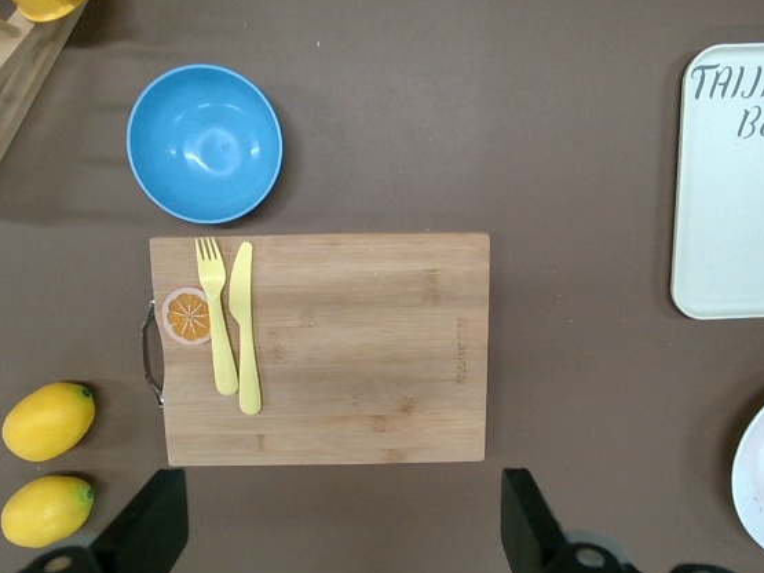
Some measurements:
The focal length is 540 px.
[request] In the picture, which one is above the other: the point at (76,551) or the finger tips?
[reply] the finger tips
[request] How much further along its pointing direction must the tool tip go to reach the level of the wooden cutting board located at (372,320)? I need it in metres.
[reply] 0.369 metres
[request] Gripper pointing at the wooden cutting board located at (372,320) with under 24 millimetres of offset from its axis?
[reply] yes
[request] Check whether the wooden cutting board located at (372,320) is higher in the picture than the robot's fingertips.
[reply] yes
